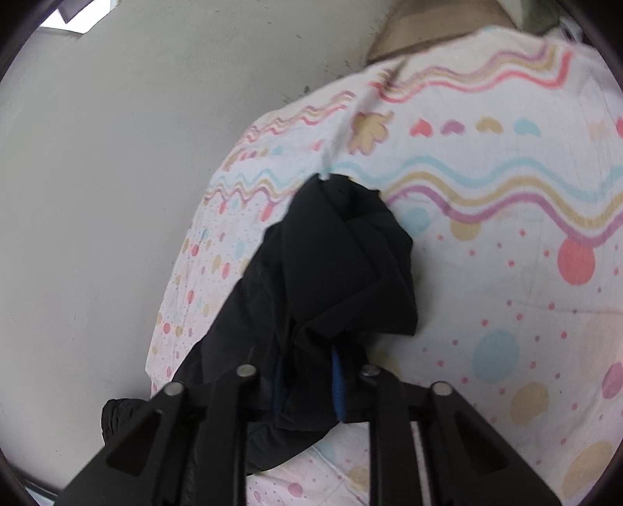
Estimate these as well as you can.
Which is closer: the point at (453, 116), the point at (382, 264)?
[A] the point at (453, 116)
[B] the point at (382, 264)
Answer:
B
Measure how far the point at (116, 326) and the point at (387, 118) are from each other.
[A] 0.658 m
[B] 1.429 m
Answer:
A
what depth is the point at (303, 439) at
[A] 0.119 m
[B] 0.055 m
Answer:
A
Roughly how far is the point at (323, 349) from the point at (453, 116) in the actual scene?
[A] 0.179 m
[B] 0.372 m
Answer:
A
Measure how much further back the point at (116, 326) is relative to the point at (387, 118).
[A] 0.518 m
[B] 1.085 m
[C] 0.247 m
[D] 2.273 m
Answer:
C
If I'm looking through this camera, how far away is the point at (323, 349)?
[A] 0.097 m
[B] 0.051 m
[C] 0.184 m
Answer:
A
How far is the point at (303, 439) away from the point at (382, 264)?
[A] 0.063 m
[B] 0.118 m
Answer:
B
